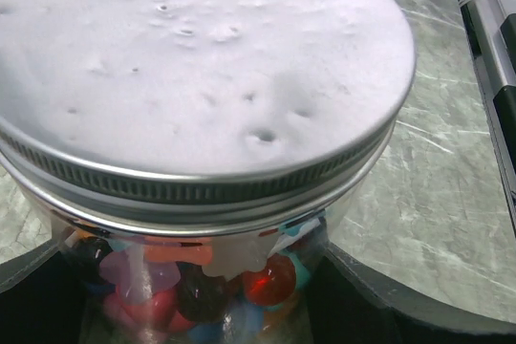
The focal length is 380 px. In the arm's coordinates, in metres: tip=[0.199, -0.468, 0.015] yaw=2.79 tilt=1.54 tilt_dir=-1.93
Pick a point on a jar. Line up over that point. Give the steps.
Jar: pixel (193, 117)
Where the gripper would land: (201, 237)
Offset right in the picture ≈ -0.002 m
Offset up in the picture ≈ -0.035 m (as if seen from straight overhead; perspective puts the point's pixel above the landing spot)
Picture right, in the arm's axes = (cos(yaw), sin(yaw)) = (cos(2.79), sin(2.79)) = (-0.939, 0.344)
Picture up, in the arm's axes = (-sin(yaw), cos(yaw)) = (-0.344, -0.939)
Move = offset right × picture right + offset up × picture up = -0.002 × (-0.939, 0.344) + (-0.035) × (-0.344, -0.939) = (0.014, 0.032) m
New position = tip + move = (0.199, -0.468) + (0.014, 0.032) = (0.213, -0.436) m
Length of the move = √(0.014² + 0.032²) = 0.035 m
Lined up to begin with (within 0.02 m)? 0.035 ≥ 0.02, so no
